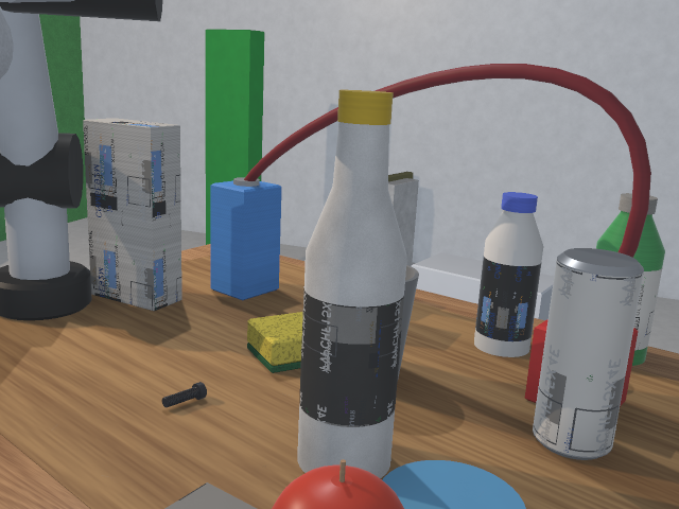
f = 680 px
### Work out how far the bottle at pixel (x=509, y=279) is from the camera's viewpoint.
594 mm

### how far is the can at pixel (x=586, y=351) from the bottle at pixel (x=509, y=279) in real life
169 mm

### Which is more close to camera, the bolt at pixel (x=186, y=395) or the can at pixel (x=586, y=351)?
The can

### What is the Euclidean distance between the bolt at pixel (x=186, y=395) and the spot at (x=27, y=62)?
302 mm

